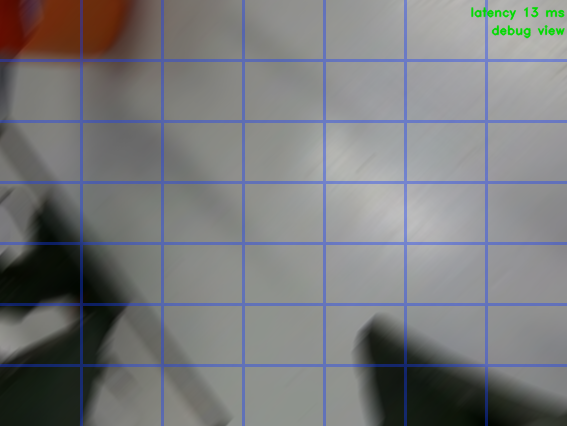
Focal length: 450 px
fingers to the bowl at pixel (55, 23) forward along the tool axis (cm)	31.3
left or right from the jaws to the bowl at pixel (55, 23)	left
